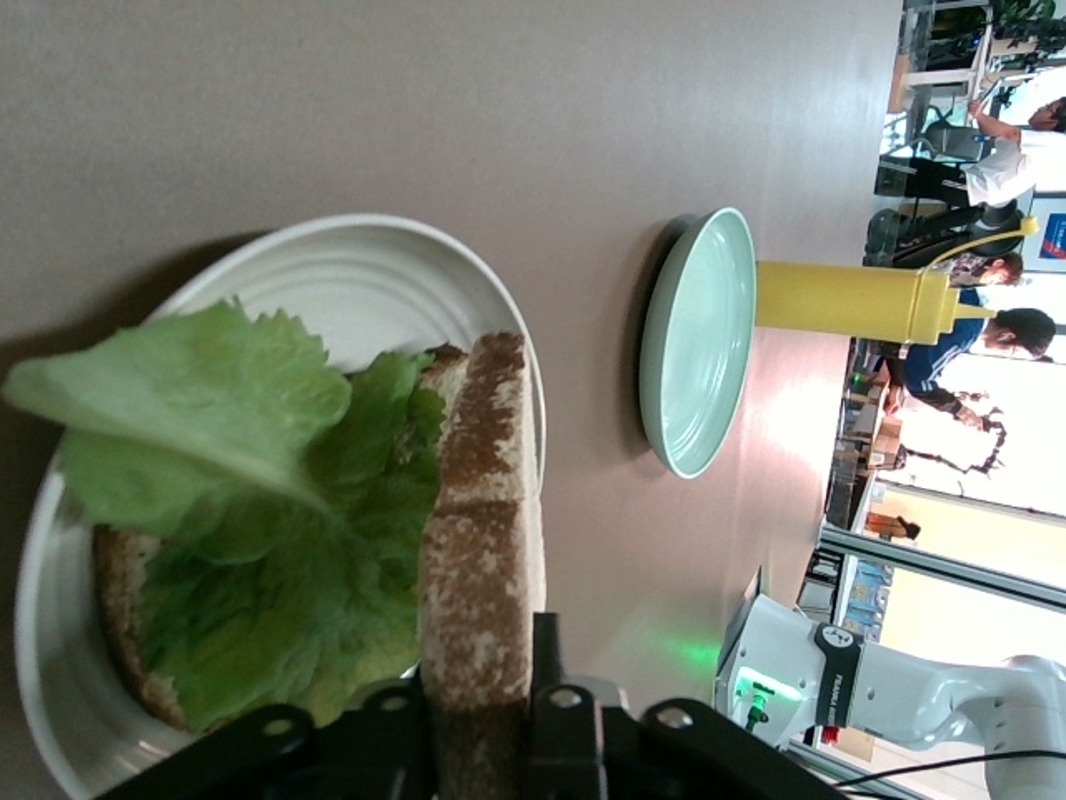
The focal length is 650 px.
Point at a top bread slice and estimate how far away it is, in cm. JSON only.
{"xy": [482, 549], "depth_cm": 11.9}
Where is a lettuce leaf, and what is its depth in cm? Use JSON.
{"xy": [215, 450], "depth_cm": 14.2}
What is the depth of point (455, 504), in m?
0.127
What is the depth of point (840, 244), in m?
1.042
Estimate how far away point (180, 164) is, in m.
0.164
